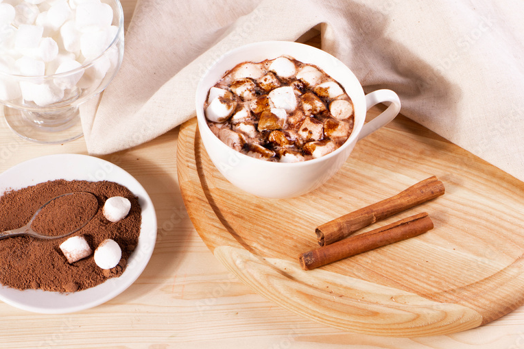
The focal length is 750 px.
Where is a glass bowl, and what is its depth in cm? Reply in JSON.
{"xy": [56, 84], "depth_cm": 46.4}
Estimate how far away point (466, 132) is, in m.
0.487
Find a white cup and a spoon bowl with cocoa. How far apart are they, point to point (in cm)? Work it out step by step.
White cup: pixel (298, 170), depth ≈ 41.9 cm
Spoon bowl with cocoa: pixel (29, 228), depth ≈ 45.5 cm
Difference across the image ≈ 16.1 cm
Depth difference = 45.5 − 41.9 = 3.6 cm
Distance = √(difference across the image² + depth difference²) = √(16.1² + 3.6²) = 16.5 cm
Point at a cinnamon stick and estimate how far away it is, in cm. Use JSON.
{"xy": [367, 241], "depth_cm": 44.5}
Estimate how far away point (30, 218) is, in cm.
46.1
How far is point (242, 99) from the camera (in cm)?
45.7
